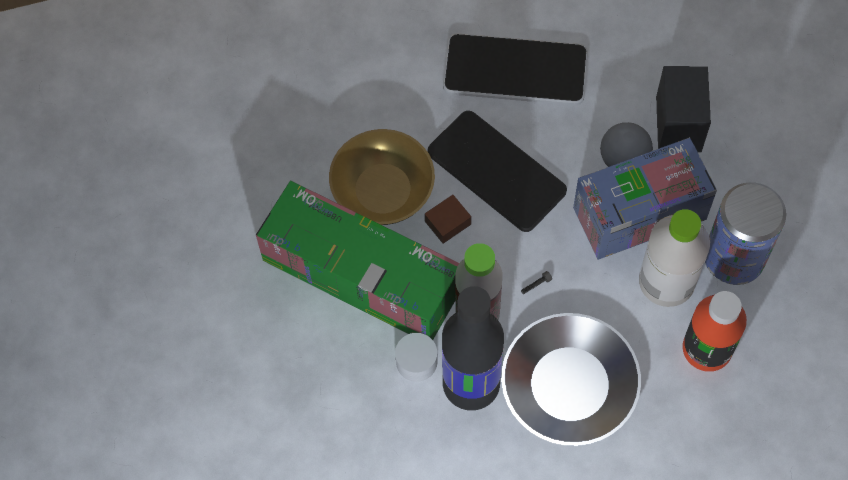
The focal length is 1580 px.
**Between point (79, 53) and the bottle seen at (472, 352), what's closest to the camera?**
The bottle seen at (472, 352)

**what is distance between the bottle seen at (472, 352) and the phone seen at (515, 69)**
1.4 feet

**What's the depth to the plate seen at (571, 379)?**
5.4 feet

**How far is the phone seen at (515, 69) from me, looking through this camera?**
5.9 feet

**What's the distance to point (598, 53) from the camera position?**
5.9 feet

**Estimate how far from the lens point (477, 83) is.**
5.8 feet

